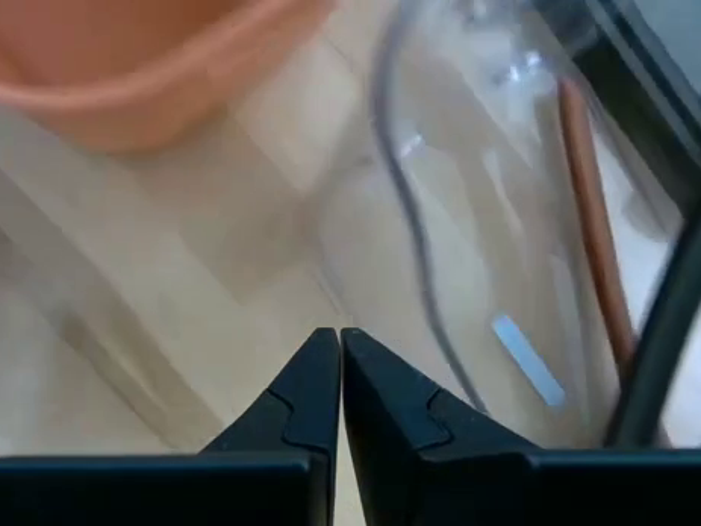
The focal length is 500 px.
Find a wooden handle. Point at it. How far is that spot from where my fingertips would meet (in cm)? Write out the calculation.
Where the fingertips would meet: at (350, 357), depth: about 10.9 cm
Wooden handle: at (574, 115), depth: about 21.3 cm
Ahead = object depth - fingertip depth = 21.3 - 10.9 = 10.4 cm
Right of the fingertips: about 10.7 cm
Down from the fingertips: about -8.6 cm
Straight-line distance = sqrt(ahead^2 + right^2 + down^2) = sqrt(10.4^2 + 10.7^2 + (-8.6)^2) = 17.2 cm
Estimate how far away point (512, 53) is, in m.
0.213
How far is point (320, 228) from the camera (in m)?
0.189
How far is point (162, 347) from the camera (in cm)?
17.3
